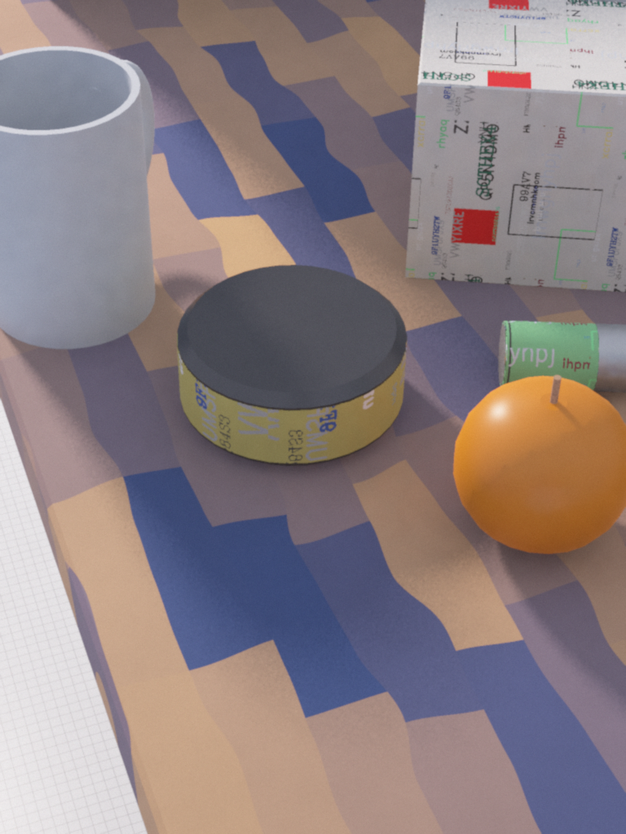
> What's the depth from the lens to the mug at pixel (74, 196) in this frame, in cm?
53.5 cm
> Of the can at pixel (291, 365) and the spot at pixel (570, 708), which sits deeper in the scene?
the can at pixel (291, 365)
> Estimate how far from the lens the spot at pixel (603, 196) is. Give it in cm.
58.3 cm
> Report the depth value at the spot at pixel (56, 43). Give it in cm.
77.7 cm
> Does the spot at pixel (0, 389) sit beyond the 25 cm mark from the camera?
yes
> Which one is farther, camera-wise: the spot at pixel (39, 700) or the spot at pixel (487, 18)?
the spot at pixel (39, 700)
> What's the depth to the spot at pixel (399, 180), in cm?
67.8 cm
